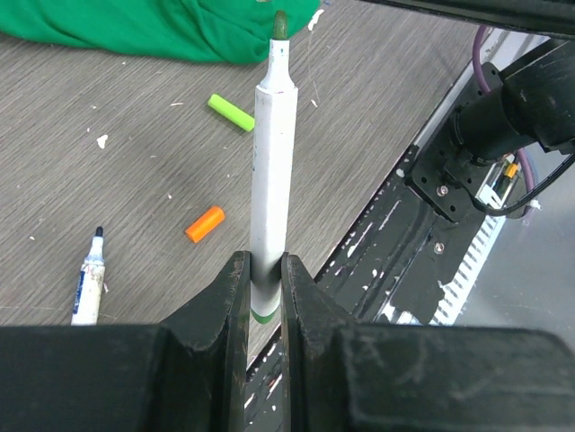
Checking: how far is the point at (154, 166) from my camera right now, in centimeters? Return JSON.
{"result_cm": 28.7}

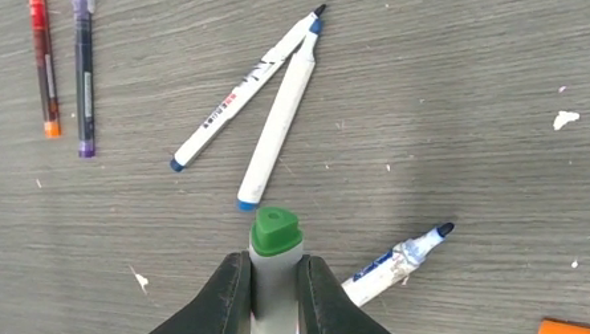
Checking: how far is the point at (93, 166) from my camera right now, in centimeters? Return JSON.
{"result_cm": 40.1}

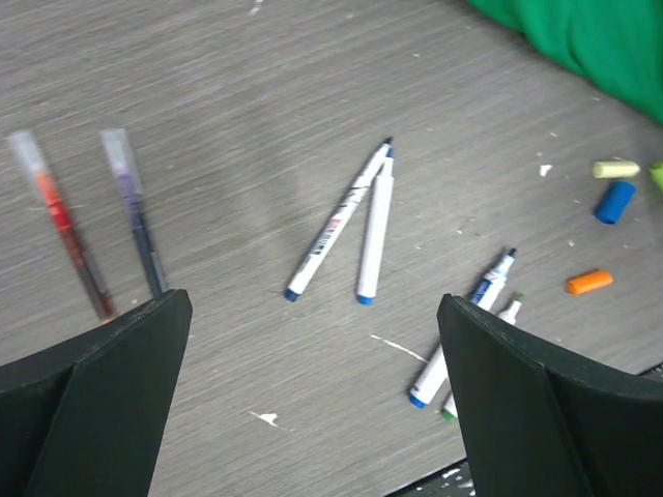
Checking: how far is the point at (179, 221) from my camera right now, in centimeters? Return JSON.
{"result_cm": 30.0}

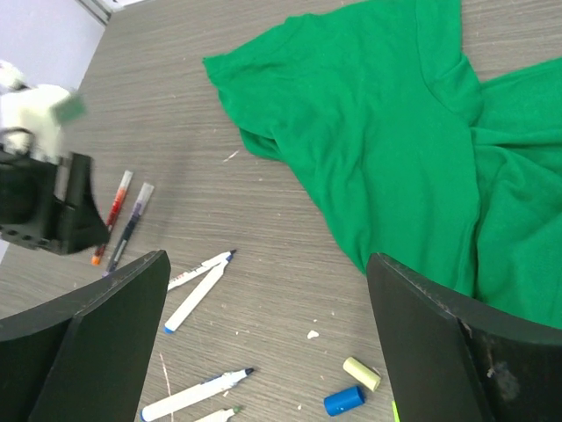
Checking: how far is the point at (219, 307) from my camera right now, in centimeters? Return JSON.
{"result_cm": 40.5}

